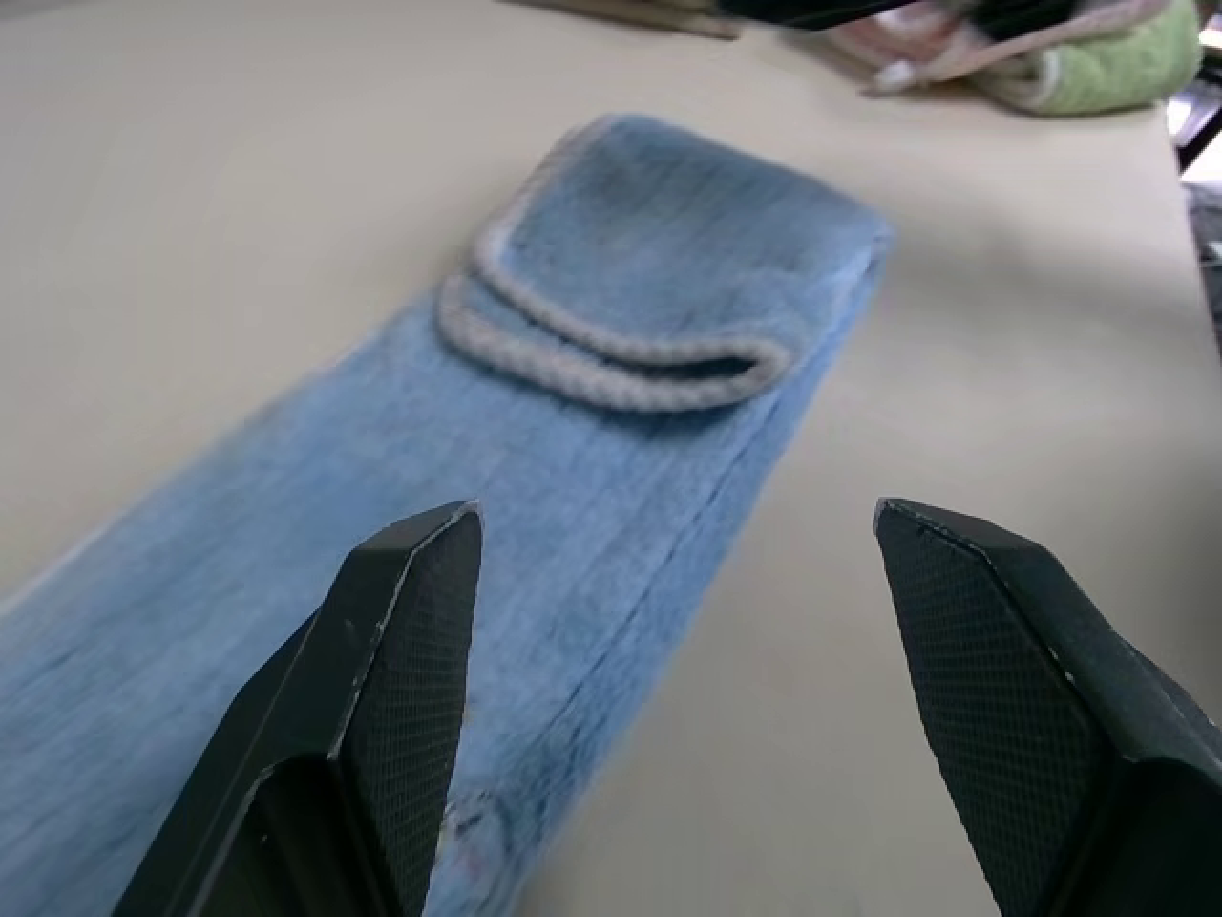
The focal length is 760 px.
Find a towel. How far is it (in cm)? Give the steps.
Position in the image: (1142, 65)
Edges: (1083, 41), (1107, 109)
Size in pixels = sqrt((1107 - 1083)^2 + (109 - 41)^2) = 72 px
True size ≈ 4.3 cm
Distance from the camera = focal length * true size / size in pixels = 760 * 4.3 / 72 = 45.4 cm
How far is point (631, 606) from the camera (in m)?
0.162
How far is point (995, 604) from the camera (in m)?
0.072
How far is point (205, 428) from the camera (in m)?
0.192
